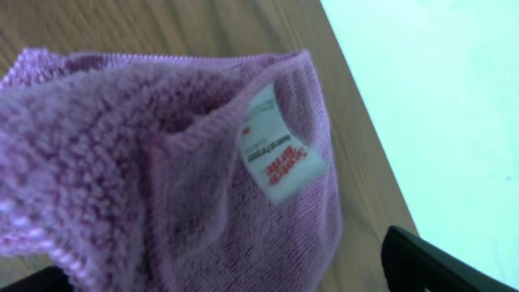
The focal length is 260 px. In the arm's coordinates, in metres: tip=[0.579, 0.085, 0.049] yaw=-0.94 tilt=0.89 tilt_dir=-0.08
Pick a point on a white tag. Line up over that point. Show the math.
White tag: at (284, 165)
Going straight down, the gripper lands at: (206, 227)
Gap right in the image ≈ 0.056 m
Gap up in the image ≈ 0.035 m
Image right, in the arm's axes = (cos(yaw), sin(yaw)) = (cos(-0.94), sin(-0.94)) = (0.590, -0.808)
Image up, in the arm's axes = (-sin(yaw), cos(yaw)) = (0.808, 0.590)
Move = gap right × image right + gap up × image up = 0.056 × (0.590, -0.808) + 0.035 × (0.808, 0.590) = (0.061, -0.025) m
Target = tip + move = (0.579, 0.085) + (0.061, -0.025) = (0.640, 0.060) m
Distance to move = √(0.061² + (-0.025)²) = 0.066 m
Lined up to begin with (within 0.02 m)? 0.066 ≥ 0.02, so no
